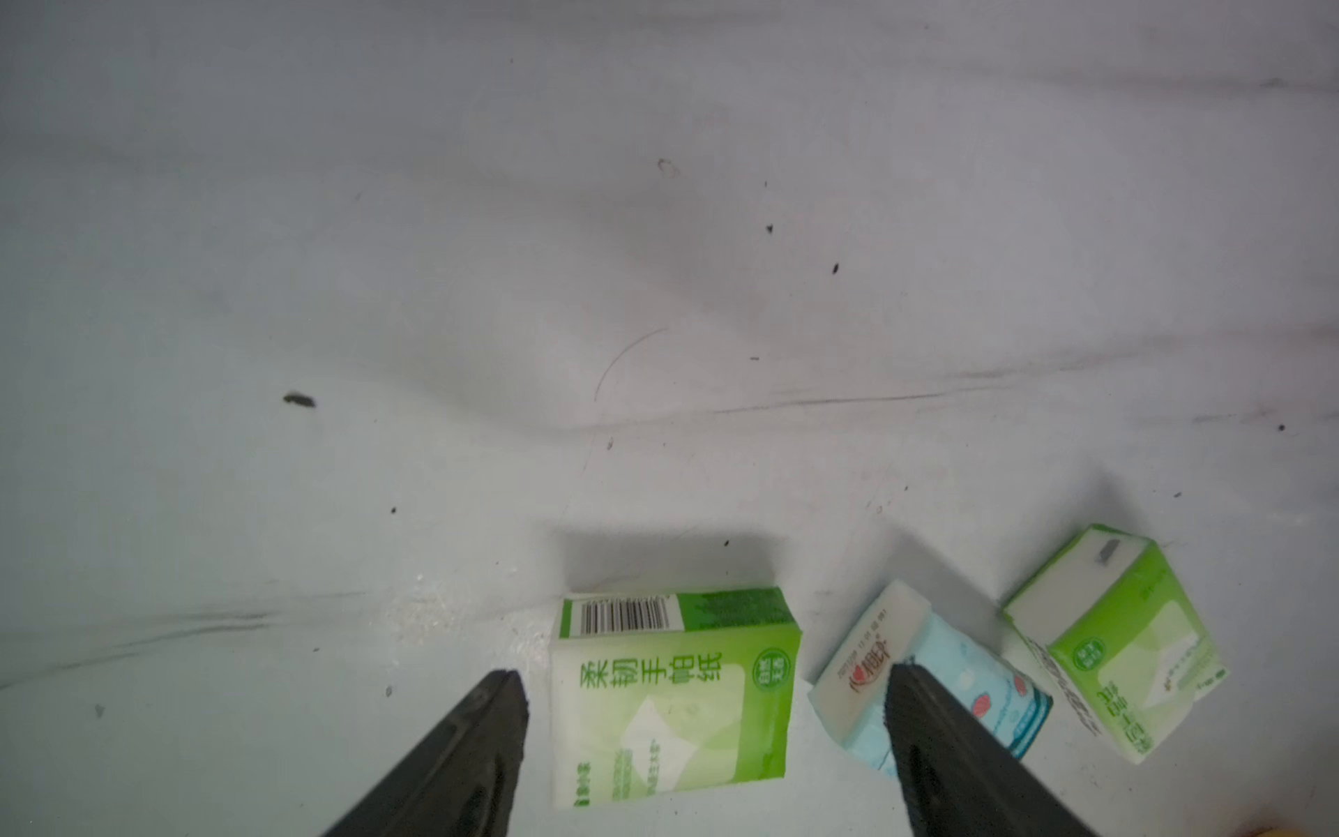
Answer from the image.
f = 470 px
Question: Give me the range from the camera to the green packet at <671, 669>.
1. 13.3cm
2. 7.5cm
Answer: 1.

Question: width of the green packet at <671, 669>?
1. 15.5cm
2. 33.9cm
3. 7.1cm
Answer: 3.

